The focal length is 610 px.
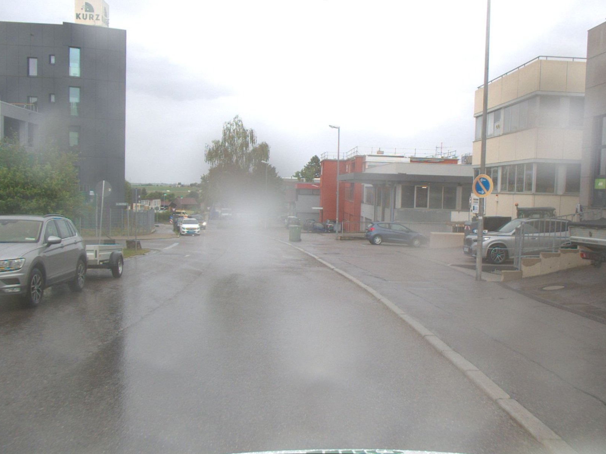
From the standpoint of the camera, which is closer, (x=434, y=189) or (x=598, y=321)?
(x=598, y=321)

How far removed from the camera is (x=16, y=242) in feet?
35.3

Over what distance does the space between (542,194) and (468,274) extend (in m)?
15.3

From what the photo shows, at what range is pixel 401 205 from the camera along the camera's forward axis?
5323 centimetres

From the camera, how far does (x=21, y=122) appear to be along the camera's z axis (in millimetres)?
62383

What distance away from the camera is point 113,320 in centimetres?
963

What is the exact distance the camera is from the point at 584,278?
1414cm

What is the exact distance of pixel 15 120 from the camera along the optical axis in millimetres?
59870

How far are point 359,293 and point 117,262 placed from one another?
7.45 metres

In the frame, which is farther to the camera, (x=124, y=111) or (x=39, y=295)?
(x=124, y=111)

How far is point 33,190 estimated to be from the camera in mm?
19744

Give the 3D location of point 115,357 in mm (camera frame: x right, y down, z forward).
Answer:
(-2128, 1416, 7032)

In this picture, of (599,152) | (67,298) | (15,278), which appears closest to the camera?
(15,278)

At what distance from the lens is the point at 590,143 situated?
25222 millimetres

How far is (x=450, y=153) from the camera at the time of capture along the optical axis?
74866mm

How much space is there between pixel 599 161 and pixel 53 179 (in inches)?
838

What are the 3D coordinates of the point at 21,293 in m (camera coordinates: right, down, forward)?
(-4.84, 1.09, 10.67)

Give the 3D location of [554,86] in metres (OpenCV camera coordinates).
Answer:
(12.77, -6.81, 30.64)

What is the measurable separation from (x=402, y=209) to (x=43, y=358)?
1872 inches

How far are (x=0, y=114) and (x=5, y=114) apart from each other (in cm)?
72

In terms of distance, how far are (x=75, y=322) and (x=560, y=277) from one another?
36.1 feet

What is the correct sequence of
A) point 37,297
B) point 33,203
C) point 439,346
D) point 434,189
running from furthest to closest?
point 434,189 > point 33,203 > point 37,297 > point 439,346

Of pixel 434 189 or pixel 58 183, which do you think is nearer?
pixel 58 183
